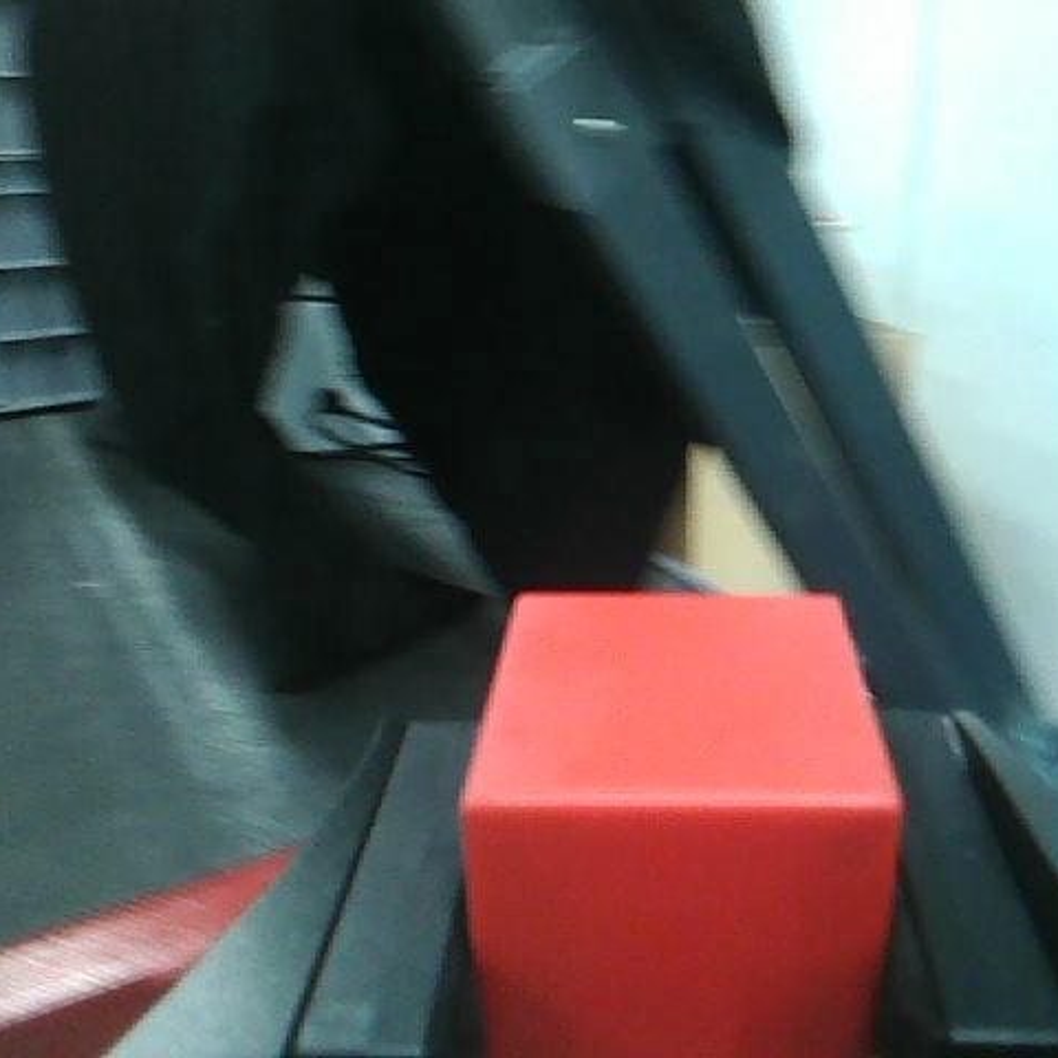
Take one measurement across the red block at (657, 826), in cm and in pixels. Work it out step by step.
Physical size ≈ 3.2 cm
Edge pixels: (463, 826), (900, 826)
Size in pixels = 900 - 463 = 437 px
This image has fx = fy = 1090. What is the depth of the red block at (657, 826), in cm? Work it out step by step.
Distance = focal length · physical size / size in pixels = 1090 · 3.2 / 437 = 8.0 cm
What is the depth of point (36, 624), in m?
0.615
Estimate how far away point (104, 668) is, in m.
0.575
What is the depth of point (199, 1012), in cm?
7.4
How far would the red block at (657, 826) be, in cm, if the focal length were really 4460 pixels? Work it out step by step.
Distance = focal length · physical size / size in pixels = 4460 · 3.2 / 437 = 32.7 cm
